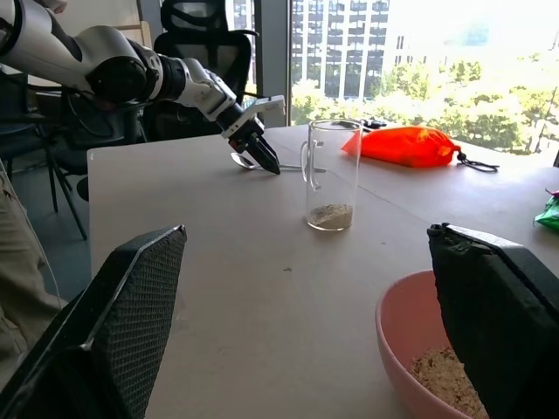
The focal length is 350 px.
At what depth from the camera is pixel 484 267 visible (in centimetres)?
7.3

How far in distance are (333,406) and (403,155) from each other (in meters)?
0.513

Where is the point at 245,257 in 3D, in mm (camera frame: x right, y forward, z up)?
(-40, 384, -43)

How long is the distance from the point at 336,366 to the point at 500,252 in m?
0.206

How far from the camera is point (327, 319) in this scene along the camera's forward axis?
29.7cm

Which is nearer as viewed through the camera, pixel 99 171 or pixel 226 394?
pixel 226 394

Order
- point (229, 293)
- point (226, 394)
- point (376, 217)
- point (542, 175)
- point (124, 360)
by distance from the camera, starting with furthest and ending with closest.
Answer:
1. point (542, 175)
2. point (376, 217)
3. point (229, 293)
4. point (226, 394)
5. point (124, 360)

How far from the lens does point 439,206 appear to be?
0.499m

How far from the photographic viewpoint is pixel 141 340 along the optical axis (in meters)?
0.069

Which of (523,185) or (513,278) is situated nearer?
(513,278)

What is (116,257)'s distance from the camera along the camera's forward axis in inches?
2.92

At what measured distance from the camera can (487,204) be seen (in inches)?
19.87

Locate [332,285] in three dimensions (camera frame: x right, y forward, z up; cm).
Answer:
(4.9, 33.9, -6.5)

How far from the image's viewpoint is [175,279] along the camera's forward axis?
0.302ft

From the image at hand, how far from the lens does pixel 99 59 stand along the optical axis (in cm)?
39.3

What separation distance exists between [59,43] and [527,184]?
2.283 feet

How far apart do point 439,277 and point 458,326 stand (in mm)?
14

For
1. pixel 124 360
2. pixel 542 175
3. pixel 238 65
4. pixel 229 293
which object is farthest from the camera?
pixel 238 65

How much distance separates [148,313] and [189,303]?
0.837 ft

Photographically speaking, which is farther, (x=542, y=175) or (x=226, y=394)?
(x=542, y=175)

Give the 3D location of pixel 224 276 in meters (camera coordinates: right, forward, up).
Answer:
(-0.058, 0.353, -0.059)

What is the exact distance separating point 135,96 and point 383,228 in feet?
1.159

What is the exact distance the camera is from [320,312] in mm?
305
